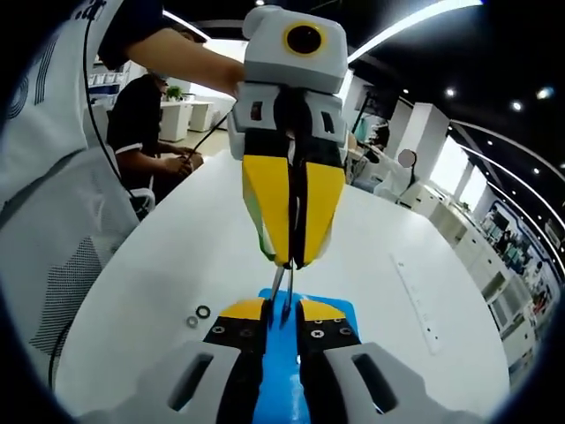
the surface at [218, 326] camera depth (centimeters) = 7
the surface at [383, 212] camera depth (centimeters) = 70
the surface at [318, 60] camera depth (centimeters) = 10
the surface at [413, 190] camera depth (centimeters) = 309
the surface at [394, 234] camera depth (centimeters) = 56
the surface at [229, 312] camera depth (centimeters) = 9
